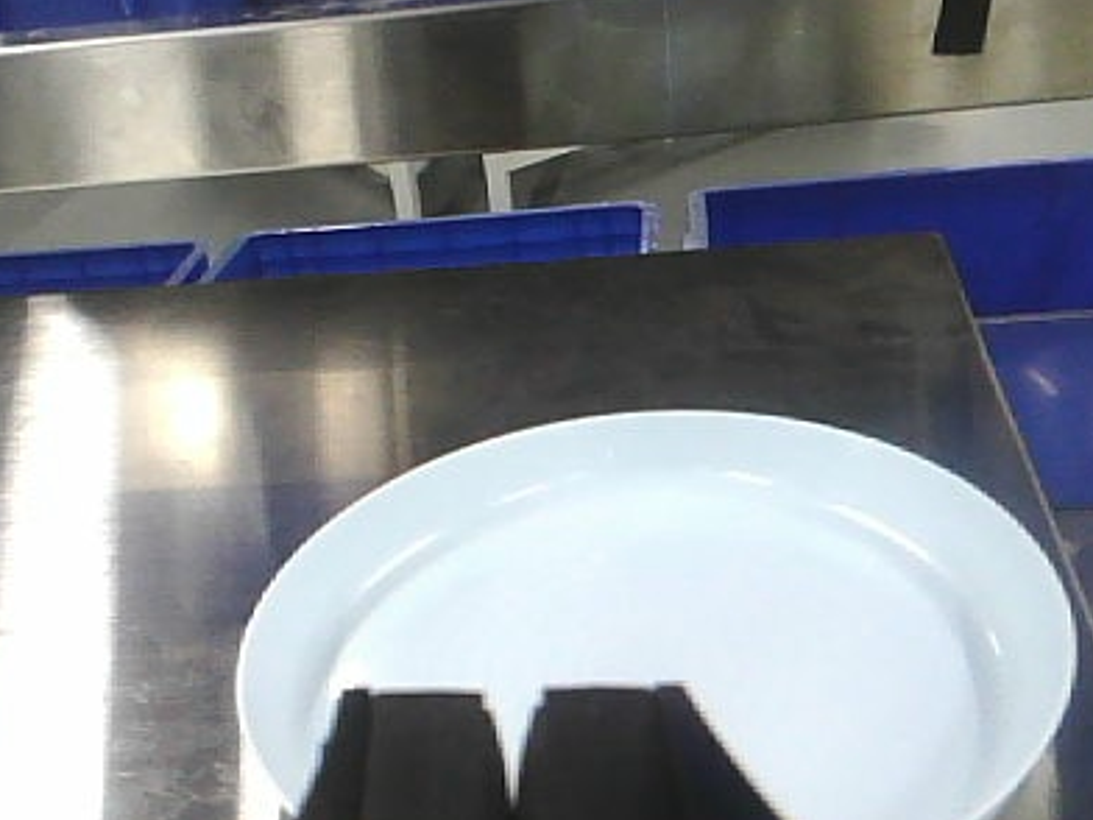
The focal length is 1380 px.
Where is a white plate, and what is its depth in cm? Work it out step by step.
Location: (868, 626)
Edge pixels: (282, 569), (1066, 700)
Size in the image = sqrt((1066 - 282)^2 + (700 - 569)^2) = 795 px
Real size ≈ 18.3 cm
Depth = focal length * real size / size in the image = 1380 * 18.3 / 795 = 31.8 cm
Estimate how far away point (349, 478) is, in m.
0.425
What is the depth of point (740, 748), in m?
0.300
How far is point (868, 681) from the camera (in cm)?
31.3
